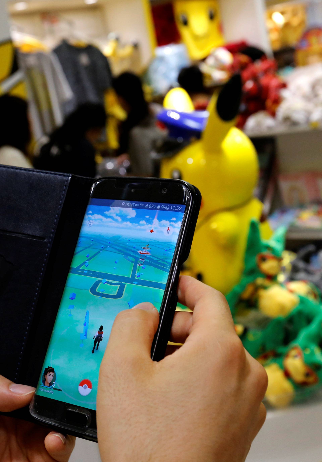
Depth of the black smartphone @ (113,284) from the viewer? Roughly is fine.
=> 0.31 m
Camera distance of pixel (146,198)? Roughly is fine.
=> 0.32 m
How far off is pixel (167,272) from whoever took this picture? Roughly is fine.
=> 0.30 m
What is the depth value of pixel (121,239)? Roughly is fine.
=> 0.32 m
